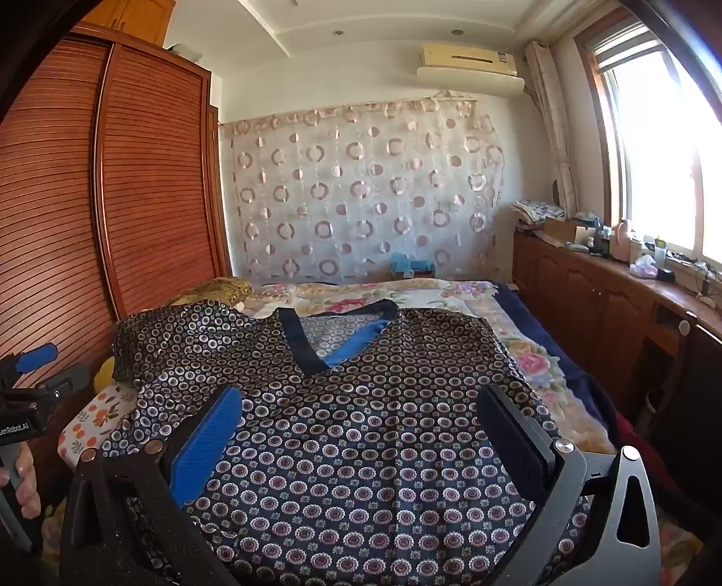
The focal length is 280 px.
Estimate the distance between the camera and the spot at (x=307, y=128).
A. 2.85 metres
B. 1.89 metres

B

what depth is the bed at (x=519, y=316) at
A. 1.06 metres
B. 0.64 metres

A

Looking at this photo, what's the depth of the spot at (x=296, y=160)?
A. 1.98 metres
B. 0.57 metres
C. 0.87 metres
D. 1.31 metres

A

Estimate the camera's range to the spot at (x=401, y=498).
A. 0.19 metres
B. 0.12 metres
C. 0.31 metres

A

